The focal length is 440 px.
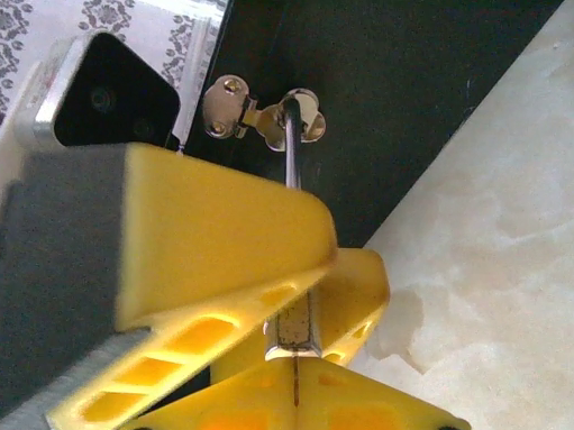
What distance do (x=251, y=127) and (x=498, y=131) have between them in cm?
7.4

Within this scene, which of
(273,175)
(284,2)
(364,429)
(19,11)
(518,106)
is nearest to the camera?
(364,429)

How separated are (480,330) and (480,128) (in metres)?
0.063

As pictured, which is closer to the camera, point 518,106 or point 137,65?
point 518,106

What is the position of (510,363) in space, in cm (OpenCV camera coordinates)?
(5.8, 3.8, 11.3)

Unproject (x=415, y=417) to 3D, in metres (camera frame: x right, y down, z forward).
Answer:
(0.019, 0.031, 0.067)

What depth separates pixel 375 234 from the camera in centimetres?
18.8

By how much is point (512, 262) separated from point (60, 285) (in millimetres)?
108

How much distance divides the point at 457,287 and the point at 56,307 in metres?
0.112

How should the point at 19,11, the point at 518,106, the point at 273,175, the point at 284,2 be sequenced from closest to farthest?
the point at 284,2 → the point at 518,106 → the point at 273,175 → the point at 19,11

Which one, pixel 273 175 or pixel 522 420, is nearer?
pixel 522 420

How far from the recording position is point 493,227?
0.417 feet

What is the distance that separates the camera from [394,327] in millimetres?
162

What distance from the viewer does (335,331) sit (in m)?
0.111

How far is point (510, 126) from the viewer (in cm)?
12.8

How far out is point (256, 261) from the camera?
0.071m

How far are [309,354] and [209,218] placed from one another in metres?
0.038

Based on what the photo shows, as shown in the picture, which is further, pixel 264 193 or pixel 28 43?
pixel 28 43

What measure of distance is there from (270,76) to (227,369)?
0.270 ft

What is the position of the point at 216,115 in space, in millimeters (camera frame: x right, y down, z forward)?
(-20, -28, 124)

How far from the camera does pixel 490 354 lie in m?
0.119

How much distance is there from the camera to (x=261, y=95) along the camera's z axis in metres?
0.124

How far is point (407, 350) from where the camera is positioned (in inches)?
6.03
